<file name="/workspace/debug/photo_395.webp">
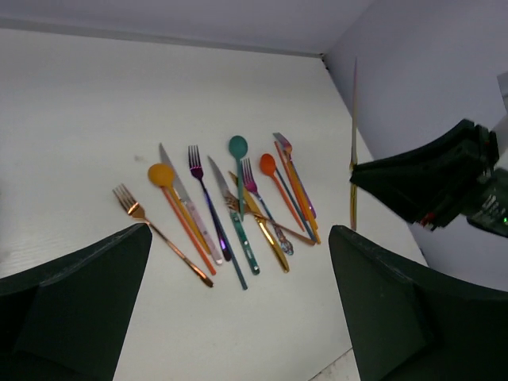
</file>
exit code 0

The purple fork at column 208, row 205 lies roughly 0.398 meters from the fingertips.
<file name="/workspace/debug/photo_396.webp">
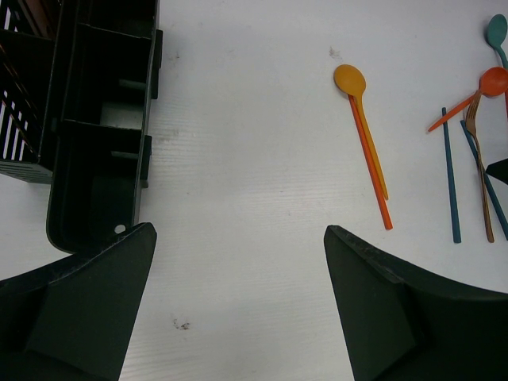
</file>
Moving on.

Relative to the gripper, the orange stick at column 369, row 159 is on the right.
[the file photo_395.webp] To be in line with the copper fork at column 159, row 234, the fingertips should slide 0.137 meters to the left.
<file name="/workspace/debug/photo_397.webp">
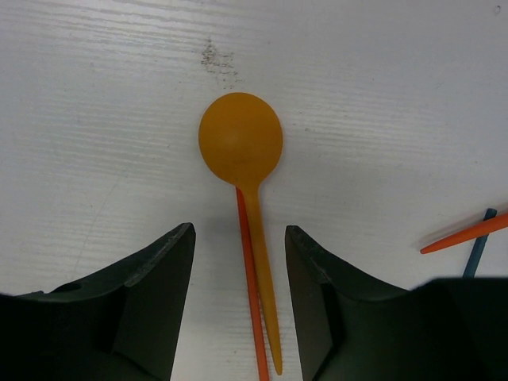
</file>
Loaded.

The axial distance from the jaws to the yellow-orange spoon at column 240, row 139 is 0.034 meters.
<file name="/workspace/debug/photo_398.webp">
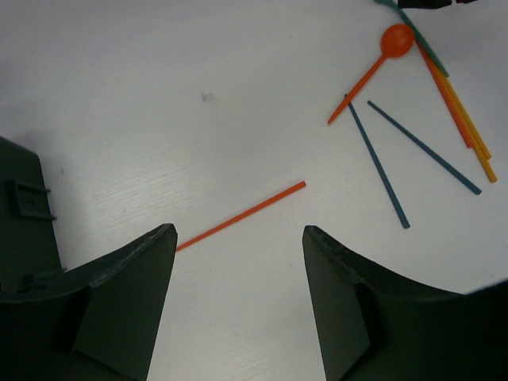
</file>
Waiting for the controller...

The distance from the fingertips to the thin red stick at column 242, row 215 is 0.217 meters.
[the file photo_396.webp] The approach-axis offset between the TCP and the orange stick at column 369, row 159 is 0.192 meters.
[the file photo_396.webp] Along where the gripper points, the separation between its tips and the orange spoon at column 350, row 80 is 0.266 meters.
